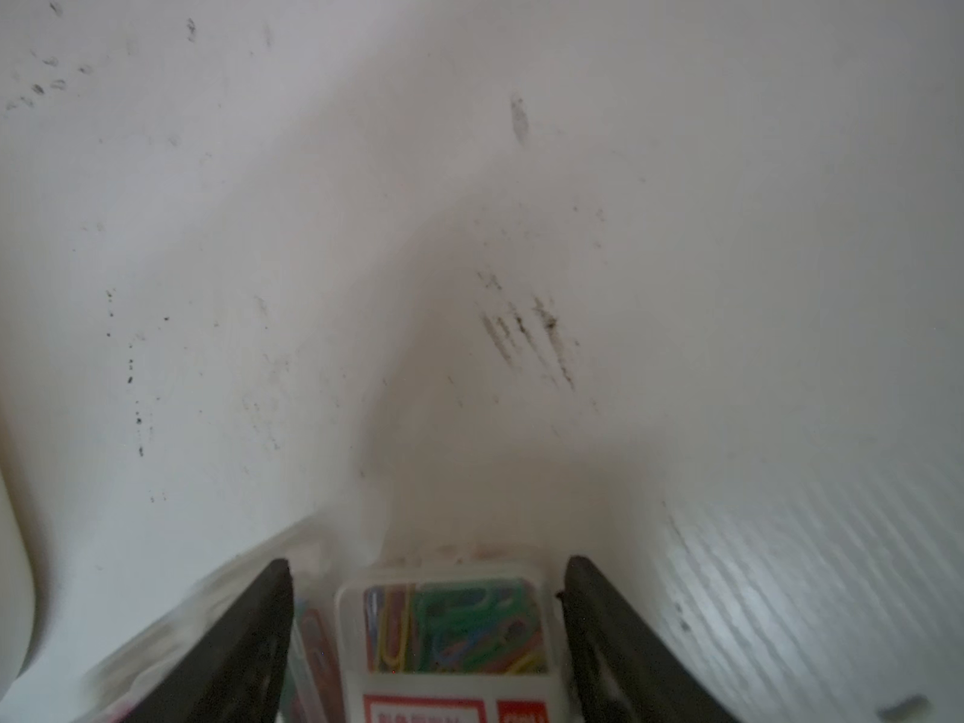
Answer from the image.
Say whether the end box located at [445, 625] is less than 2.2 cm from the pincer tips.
yes

